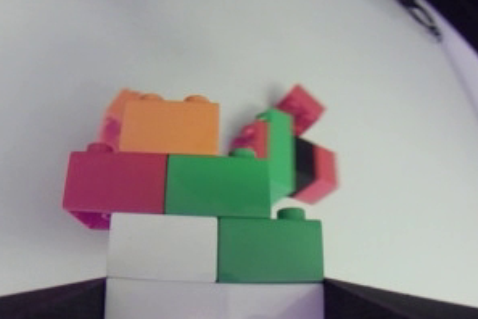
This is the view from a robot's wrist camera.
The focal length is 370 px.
object width the green brick at (269, 248):
19 millimetres
the green brick at (269, 248) long side:
32 millimetres
depth reading for the orange brick at (164, 126):
120 millimetres
